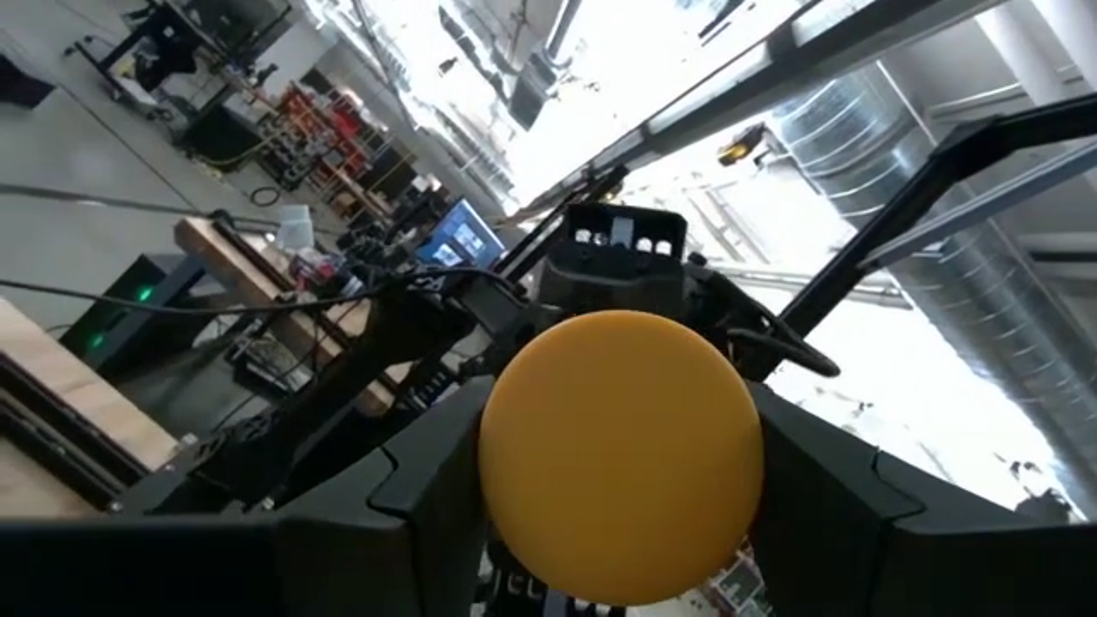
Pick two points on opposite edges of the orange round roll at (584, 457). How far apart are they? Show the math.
True size ~ 4.3 cm
Opposite edges: (479, 457), (761, 457)
Size in the image = 761 - 479 = 282 px
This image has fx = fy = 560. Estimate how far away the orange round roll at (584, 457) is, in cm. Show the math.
Depth = focal length * true size / size in the image = 560 * 4.3 / 282 = 8.5 cm
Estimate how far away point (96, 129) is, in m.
3.912
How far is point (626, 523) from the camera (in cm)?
8.2
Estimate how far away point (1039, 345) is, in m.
2.638
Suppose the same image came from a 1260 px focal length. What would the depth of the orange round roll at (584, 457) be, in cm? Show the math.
Depth = focal length * true size / size in the image = 1260 * 4.3 / 282 = 19.2 cm
